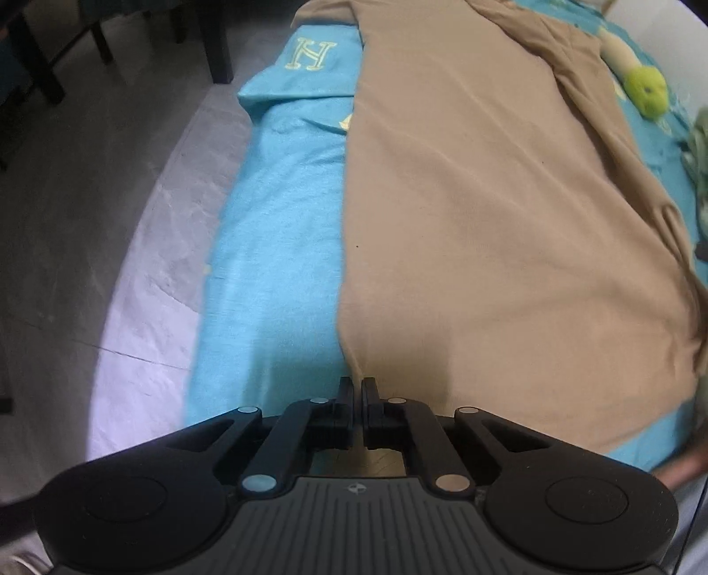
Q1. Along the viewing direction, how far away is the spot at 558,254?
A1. around 18.4 centimeters

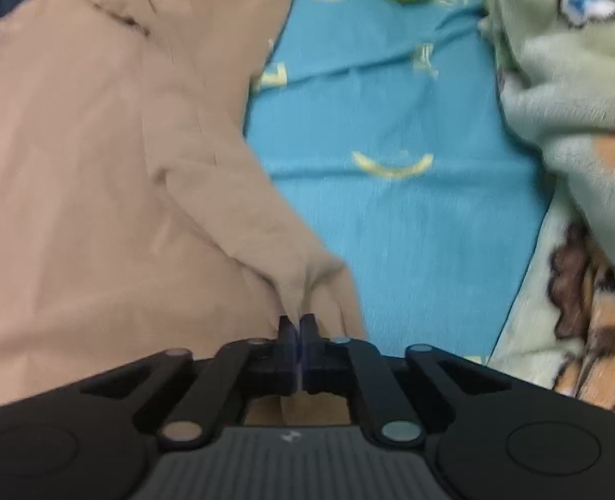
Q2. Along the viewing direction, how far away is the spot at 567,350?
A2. around 21.1 centimeters

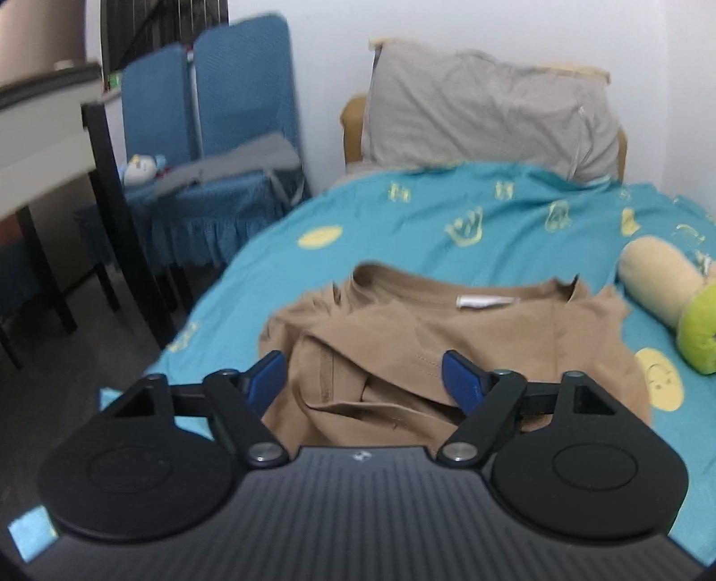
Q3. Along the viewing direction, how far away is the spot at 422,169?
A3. around 64.2 centimeters

